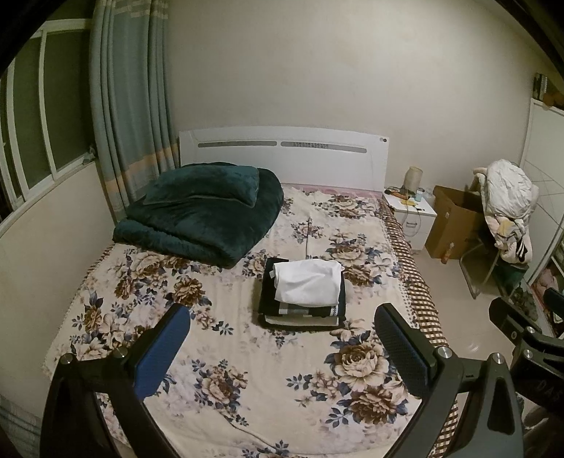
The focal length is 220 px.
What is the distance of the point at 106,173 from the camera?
106.0 centimetres

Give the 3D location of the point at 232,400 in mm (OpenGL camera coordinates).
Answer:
(-132, -465, -458)

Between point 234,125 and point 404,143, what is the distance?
4.602 feet

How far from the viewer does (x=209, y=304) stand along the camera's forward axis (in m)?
0.725

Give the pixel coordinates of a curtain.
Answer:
(130, 101)

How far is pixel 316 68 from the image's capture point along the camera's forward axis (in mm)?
1342

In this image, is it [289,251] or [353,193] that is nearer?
[289,251]

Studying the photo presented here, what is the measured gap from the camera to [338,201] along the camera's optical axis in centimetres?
145.9

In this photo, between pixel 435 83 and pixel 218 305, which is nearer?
pixel 218 305

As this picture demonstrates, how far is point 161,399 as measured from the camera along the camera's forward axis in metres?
0.434

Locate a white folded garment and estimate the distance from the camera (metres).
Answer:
(307, 285), 0.618 metres

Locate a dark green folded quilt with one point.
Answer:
[203, 214]

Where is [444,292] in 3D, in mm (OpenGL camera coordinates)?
(1270, -483, -1333)

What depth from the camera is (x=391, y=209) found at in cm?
149.9

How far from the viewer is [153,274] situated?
0.802 m

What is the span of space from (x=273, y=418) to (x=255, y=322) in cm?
33.1

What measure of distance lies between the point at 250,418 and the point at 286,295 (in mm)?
371

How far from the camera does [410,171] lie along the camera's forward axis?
1.625 meters

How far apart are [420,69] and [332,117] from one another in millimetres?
961

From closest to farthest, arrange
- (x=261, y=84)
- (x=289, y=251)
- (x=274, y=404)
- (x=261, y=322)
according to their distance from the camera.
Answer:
(x=274, y=404)
(x=261, y=322)
(x=289, y=251)
(x=261, y=84)

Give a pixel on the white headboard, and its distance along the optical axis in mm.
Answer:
[284,156], 1598 mm
